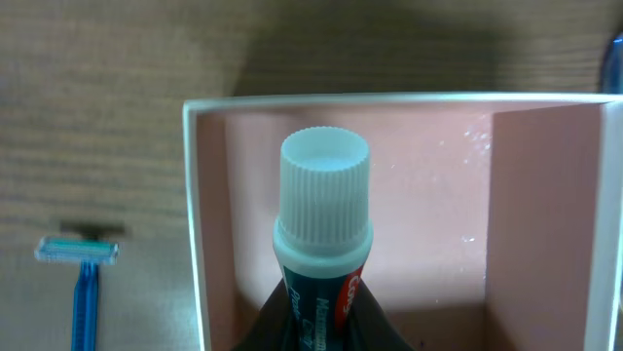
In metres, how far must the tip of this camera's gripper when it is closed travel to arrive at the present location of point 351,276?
0.042

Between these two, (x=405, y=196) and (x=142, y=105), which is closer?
(x=142, y=105)

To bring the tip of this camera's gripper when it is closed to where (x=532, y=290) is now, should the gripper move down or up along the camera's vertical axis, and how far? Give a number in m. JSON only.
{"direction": "down", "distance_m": 0.034}

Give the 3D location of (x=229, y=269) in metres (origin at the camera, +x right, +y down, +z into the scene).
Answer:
(-0.055, 0.060, 0.203)

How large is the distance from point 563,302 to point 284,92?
7.81 inches

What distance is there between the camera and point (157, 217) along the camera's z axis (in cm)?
20.7

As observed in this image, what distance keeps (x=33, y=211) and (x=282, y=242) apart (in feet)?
0.729

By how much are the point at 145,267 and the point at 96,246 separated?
0.034 metres

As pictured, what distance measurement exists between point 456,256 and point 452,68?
13.5 cm

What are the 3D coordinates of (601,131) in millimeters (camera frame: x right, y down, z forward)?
(129, -20, 140)

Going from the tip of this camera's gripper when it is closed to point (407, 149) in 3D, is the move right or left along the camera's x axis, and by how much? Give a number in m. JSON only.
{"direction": "right", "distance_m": 0.065}

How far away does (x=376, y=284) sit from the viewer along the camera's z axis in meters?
0.229

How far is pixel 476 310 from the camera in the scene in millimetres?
240

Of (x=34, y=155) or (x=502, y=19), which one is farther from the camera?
(x=502, y=19)

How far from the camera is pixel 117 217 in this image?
8.03 inches

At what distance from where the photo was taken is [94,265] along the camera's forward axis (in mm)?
202

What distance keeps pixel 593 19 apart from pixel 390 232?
211 mm

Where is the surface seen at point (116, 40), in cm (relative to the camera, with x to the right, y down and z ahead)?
(-12.1, -8.3, 19.1)

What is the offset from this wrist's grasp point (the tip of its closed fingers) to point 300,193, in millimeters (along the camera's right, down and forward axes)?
(-1, -31, -45)

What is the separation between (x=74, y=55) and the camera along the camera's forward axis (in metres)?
0.189

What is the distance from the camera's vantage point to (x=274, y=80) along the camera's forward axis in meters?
0.205

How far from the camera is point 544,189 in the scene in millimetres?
174

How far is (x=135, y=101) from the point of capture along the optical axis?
0.197 metres

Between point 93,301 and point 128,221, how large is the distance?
0.056 meters
